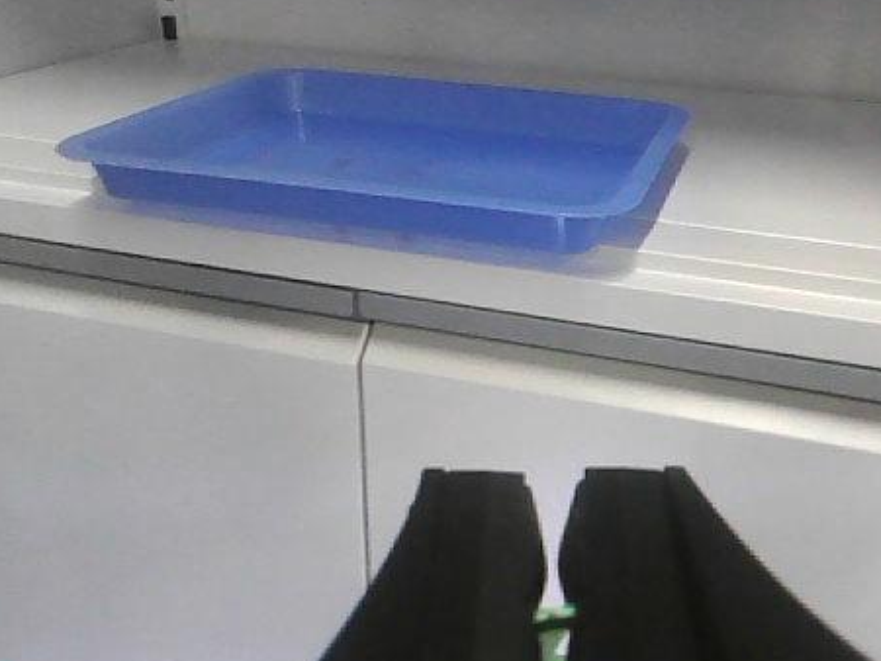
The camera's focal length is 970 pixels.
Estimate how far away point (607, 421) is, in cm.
50.9
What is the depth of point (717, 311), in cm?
47.1
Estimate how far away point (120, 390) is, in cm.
59.7
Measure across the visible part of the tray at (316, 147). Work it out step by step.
Actual size ≈ 32.9 cm
Edge pixels: (98, 127), (652, 180)
Apparent size = √((652 − 98)² + (180 − 127)²) = 557 px
